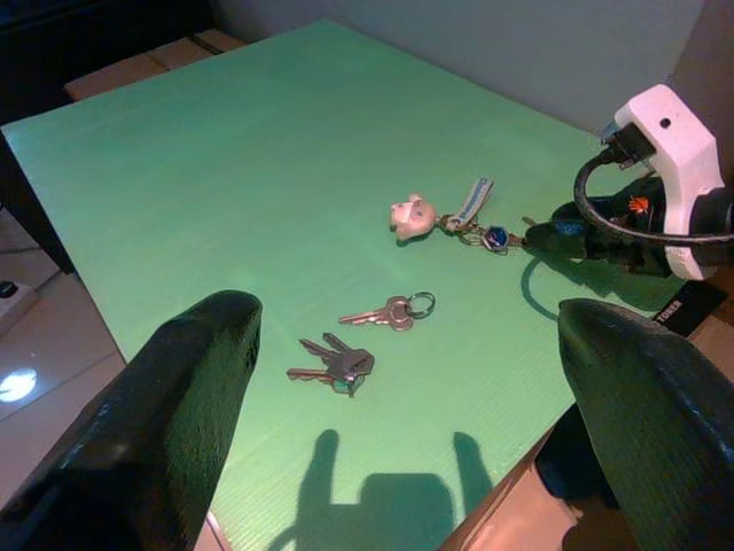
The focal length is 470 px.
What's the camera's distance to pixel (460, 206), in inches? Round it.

Around 16 inches.

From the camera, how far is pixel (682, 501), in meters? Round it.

Around 0.06 meters.

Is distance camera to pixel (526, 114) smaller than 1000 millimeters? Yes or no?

Yes.

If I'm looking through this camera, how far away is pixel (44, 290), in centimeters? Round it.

Around 102 centimeters.

